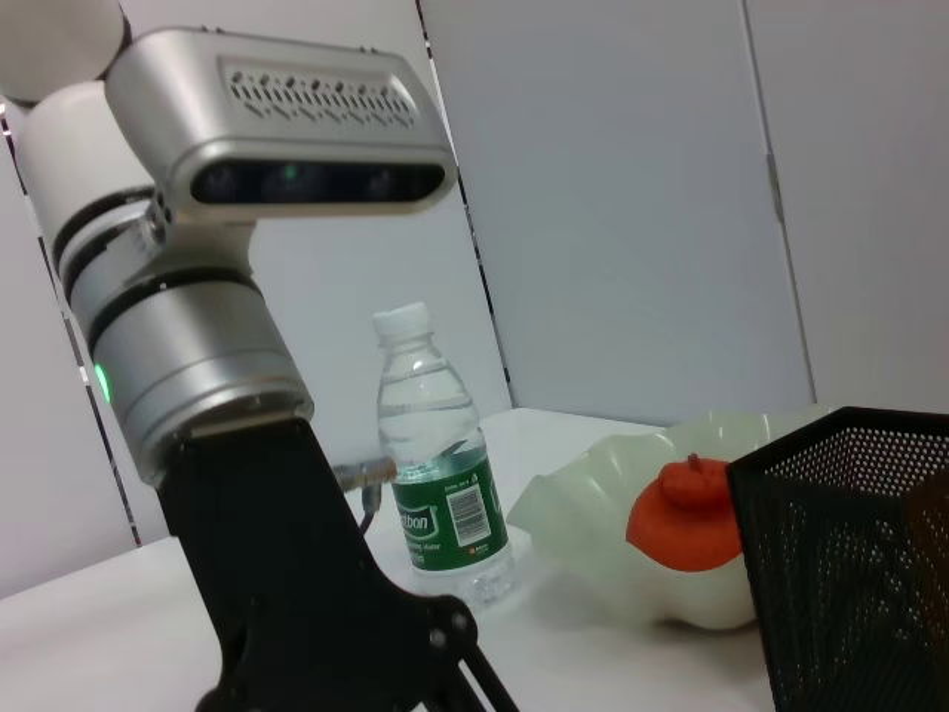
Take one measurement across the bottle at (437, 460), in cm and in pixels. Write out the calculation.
Physical size ≈ 17.8 cm
Endpoints: (399, 308), (474, 608)
Size in the image = √((474 - 399)² + (608 - 308)²) = 309 px
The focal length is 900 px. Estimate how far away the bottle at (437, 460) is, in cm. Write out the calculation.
Distance = focal length · physical size / size in the image = 900 · 17.8 / 309 = 51.8 cm
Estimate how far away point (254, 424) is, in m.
0.257
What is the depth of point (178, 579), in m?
0.698
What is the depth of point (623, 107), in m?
0.720
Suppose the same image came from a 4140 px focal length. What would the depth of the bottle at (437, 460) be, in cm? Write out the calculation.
Distance = focal length · physical size / size in the image = 4140 · 17.8 / 309 = 238.5 cm
